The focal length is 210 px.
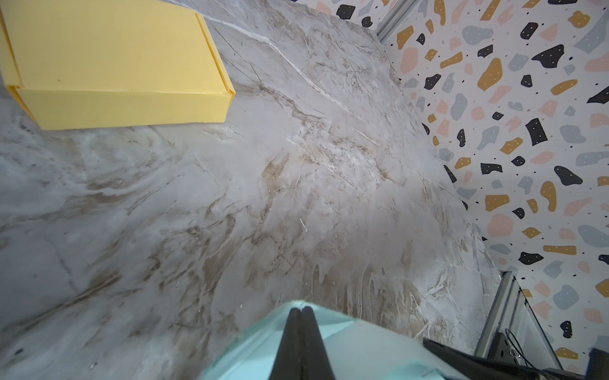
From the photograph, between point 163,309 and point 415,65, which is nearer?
point 163,309

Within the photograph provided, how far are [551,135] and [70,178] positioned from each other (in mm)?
801

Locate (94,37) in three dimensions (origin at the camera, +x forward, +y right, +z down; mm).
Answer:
(170, -163, -120)

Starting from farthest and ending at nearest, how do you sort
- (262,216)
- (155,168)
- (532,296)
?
1. (532,296)
2. (262,216)
3. (155,168)

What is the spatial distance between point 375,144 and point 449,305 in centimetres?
30.3

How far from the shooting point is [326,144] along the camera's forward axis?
342 mm

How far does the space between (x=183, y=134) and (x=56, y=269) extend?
14.3 centimetres

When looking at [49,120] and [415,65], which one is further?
[415,65]

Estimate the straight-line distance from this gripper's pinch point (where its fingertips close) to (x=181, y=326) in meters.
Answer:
0.135

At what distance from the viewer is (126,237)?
17.5 centimetres

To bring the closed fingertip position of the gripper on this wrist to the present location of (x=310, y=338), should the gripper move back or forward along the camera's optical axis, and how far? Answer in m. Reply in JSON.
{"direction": "back", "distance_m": 0.020}

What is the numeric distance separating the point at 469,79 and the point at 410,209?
1.303 feet

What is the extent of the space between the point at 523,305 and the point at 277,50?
79.8cm

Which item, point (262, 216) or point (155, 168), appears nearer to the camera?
point (155, 168)

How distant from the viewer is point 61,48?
156 mm

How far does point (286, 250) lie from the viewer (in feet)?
0.808

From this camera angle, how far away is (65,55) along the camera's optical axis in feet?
0.510

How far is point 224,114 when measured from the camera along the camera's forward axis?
0.244 meters

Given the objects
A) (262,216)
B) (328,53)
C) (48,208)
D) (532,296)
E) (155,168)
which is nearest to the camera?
(48,208)

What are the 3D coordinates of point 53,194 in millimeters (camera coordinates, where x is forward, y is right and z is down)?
(161, -186, -4)

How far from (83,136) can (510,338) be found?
738 millimetres

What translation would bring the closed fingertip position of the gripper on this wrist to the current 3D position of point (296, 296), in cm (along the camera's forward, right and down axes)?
(14.1, -0.4, 4.8)

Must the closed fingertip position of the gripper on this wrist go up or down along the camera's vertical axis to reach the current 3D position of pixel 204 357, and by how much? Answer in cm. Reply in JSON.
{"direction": "down", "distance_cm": 7.1}

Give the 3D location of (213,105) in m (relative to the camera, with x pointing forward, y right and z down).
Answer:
(0.226, -0.092, -0.093)

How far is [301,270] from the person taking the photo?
0.248 m

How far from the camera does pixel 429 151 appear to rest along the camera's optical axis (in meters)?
0.547

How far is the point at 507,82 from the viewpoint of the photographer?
49.8cm
